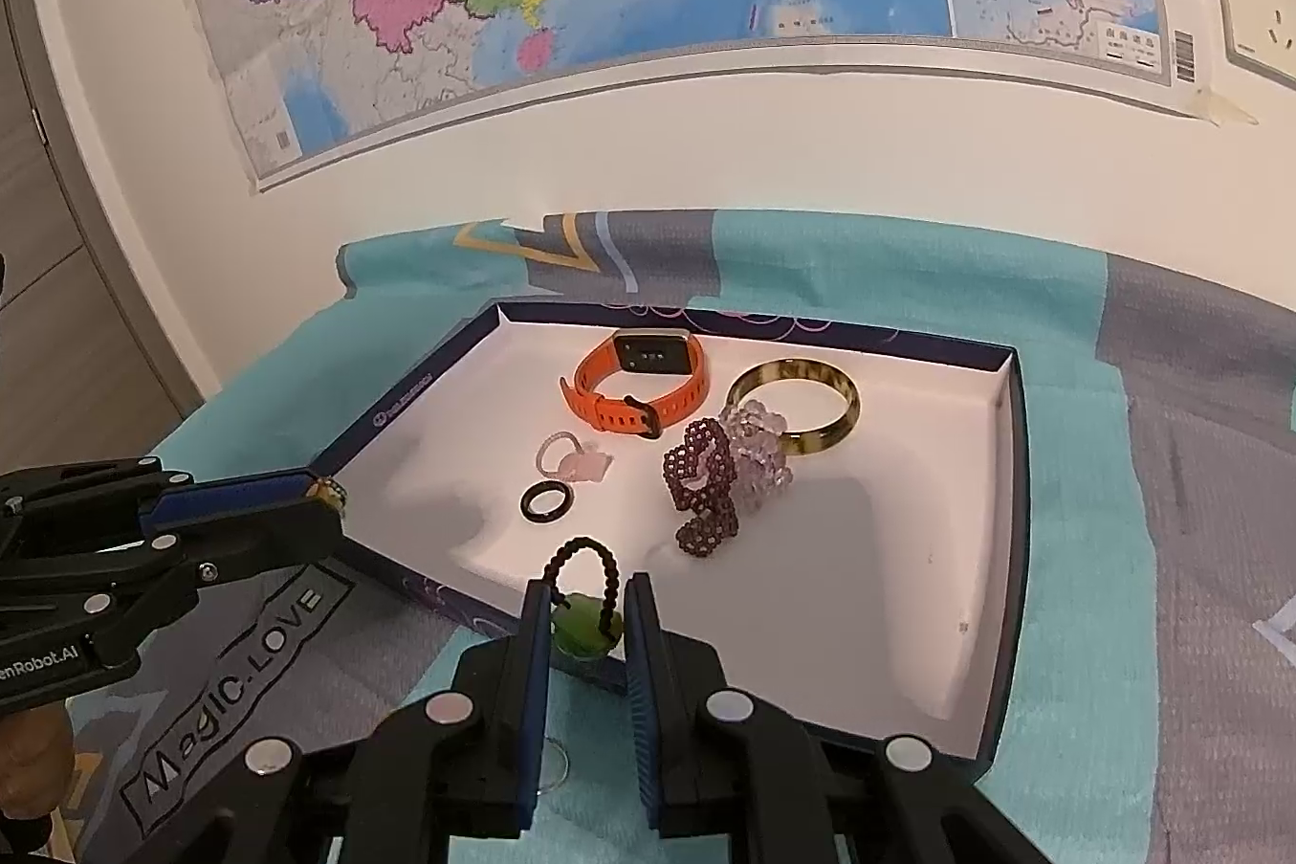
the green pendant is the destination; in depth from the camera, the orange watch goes closer
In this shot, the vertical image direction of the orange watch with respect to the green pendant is up.
